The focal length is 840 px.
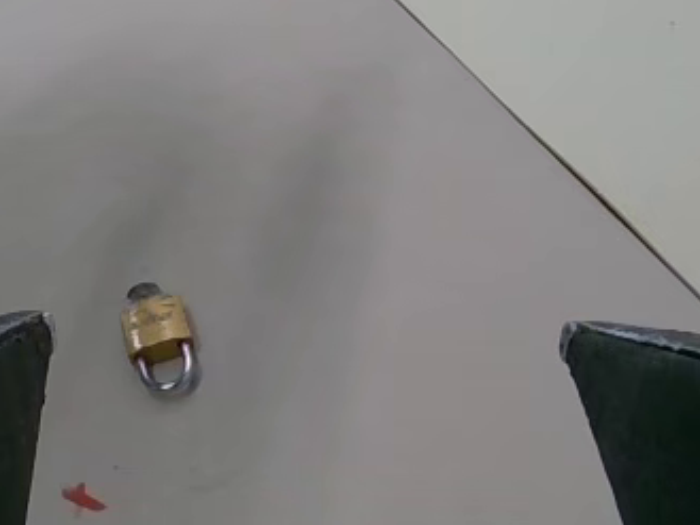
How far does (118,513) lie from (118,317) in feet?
0.248

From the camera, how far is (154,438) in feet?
0.819

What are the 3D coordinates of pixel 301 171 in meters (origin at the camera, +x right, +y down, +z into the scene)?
(-0.020, -0.036, 0.333)

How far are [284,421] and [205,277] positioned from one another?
0.068m

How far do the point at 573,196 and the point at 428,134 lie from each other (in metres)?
0.064

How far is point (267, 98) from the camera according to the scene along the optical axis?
14.60 inches

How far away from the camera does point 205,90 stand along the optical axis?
0.379 metres

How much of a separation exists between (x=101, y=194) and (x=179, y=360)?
97 mm

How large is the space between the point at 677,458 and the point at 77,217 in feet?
0.915

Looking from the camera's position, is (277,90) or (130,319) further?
(277,90)

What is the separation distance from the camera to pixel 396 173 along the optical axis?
0.327m

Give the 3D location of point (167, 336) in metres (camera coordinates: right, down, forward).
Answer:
(-0.059, 0.024, 0.269)

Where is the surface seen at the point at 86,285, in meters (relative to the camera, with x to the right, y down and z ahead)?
(-0.095, 0.008, 0.296)

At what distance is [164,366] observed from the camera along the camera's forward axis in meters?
0.269

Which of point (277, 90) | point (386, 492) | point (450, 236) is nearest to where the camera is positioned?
point (386, 492)

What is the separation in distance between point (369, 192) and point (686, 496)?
24.5cm

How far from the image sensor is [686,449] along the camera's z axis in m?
0.082

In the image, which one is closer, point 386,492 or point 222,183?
point 386,492

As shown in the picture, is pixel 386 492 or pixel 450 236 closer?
pixel 386 492

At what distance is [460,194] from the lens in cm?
31.6

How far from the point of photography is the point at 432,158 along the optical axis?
33.1 centimetres

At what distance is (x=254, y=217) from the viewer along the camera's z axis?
1.035 feet

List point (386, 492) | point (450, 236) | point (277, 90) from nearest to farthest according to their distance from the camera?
point (386, 492)
point (450, 236)
point (277, 90)
